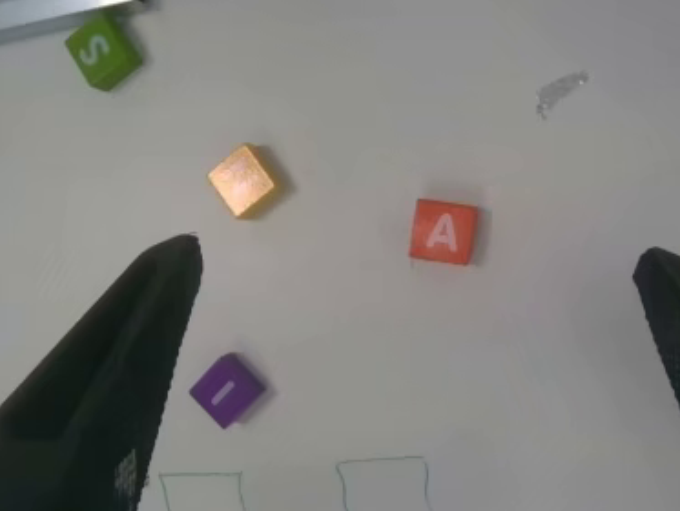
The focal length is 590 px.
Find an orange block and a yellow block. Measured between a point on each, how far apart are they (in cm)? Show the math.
Orange block: at (445, 219), depth ≈ 29.6 cm
Yellow block: at (239, 177), depth ≈ 31.4 cm
Difference across the image ≈ 11.0 cm
Depth difference = 31.4 - 29.6 = 1.8 cm
Distance = √(difference across the image² + depth difference²) = √(11.0² + 1.8²) = 11.1 cm
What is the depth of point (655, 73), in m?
0.287
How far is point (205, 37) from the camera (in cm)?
32.9
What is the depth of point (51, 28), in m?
0.341
